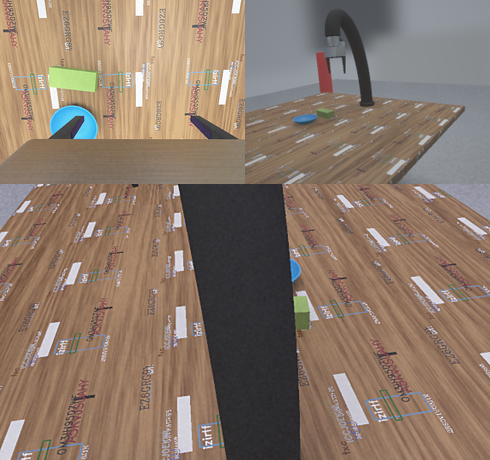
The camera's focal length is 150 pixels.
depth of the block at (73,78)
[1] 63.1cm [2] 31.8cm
[2] 31.8cm

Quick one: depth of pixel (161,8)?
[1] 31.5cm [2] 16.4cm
[1] 31.5cm

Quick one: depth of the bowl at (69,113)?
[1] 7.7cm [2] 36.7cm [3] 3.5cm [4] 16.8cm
[2] 36.7cm

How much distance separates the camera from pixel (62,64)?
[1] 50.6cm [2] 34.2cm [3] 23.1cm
[2] 34.2cm

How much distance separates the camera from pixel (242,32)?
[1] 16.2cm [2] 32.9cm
[2] 32.9cm

